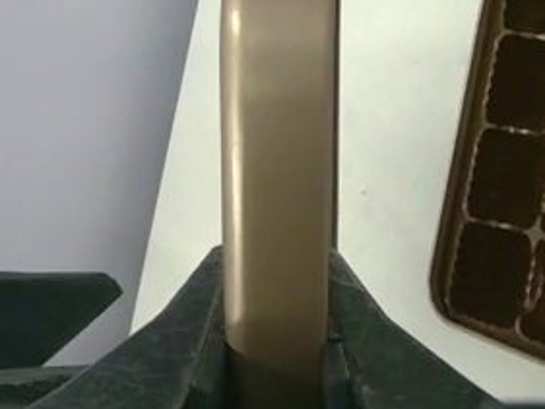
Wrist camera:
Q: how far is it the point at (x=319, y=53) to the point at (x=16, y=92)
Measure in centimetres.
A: It comes to 69.9cm.
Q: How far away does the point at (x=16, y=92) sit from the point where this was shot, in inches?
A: About 29.4in from the camera.
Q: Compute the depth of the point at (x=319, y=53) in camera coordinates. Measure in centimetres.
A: Estimated at 9.4cm.
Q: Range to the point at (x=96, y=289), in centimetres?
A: Around 39.8cm.
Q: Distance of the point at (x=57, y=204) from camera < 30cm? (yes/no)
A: no
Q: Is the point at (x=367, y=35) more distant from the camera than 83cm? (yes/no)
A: no
